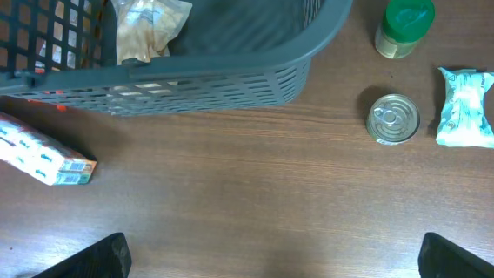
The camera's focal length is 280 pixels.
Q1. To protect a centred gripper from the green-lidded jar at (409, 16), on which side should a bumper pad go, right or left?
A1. Right.

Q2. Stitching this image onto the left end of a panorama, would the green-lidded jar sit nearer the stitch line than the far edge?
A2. Yes.

